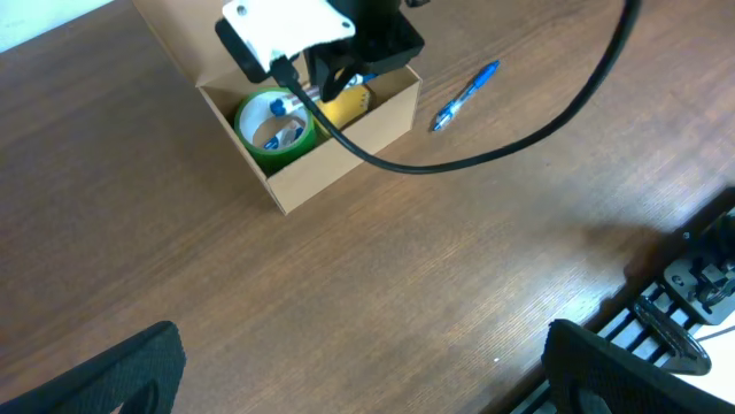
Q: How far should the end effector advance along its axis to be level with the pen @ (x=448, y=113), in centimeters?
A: 41.0 cm from the fingertips.
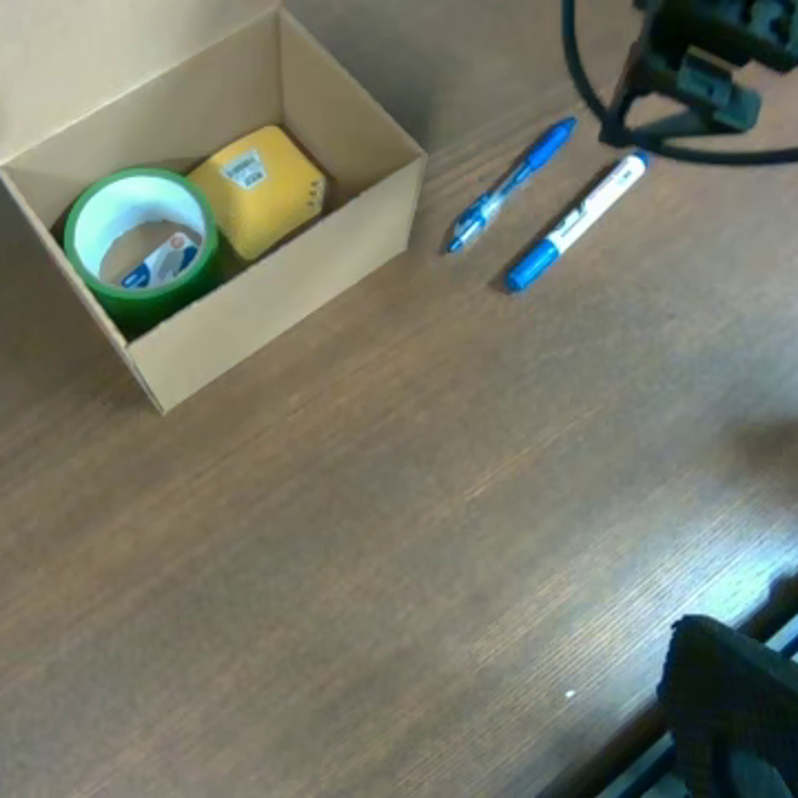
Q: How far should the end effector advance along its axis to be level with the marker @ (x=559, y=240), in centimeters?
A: 39.2 cm from the fingertips.
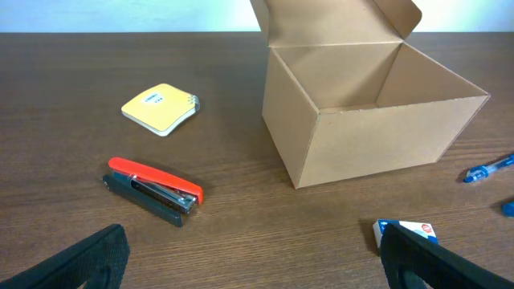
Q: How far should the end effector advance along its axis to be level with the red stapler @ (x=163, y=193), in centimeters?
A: 13.2 cm from the fingertips.
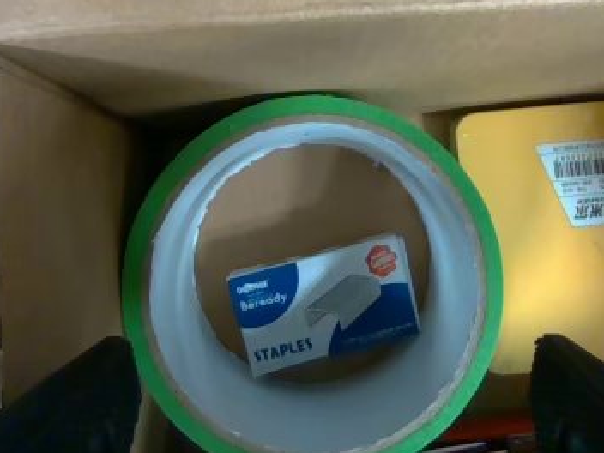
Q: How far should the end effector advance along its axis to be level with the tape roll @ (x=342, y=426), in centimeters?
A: 2.5 cm from the fingertips.
